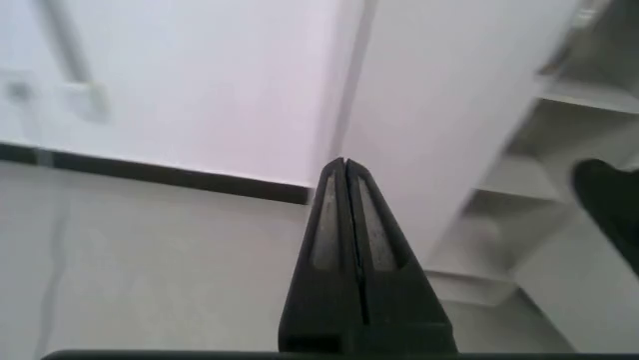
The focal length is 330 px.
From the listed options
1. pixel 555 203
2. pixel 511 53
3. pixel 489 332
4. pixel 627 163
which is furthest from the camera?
pixel 489 332

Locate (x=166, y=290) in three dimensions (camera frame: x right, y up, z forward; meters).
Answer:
(-0.303, -0.216, 0.651)

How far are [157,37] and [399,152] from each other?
45.7 centimetres

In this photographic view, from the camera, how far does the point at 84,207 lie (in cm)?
73.1

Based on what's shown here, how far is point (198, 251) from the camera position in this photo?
0.71m

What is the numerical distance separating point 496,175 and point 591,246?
6.78 inches

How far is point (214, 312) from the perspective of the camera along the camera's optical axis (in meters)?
0.64

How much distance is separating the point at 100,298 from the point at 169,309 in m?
0.13

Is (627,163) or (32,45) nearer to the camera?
(627,163)

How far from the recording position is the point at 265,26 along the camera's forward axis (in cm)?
54.1

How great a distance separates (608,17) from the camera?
0.50 meters

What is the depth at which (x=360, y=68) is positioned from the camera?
0.34 metres

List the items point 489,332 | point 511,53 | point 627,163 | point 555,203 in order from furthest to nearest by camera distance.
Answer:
point 489,332, point 555,203, point 627,163, point 511,53

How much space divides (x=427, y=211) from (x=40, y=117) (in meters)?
0.80

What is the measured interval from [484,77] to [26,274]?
85.1cm

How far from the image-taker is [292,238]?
29.81 inches

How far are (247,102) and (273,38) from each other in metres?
0.14

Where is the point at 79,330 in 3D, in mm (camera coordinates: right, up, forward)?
(-432, -268, 587)

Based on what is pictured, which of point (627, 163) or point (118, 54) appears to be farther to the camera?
point (118, 54)

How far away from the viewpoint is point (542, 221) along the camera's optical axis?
1.839 ft

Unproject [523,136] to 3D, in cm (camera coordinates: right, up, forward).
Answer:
(41.2, 9.2, 64.8)

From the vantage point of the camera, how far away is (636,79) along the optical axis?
0.44 meters

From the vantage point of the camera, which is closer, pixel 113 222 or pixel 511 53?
pixel 511 53
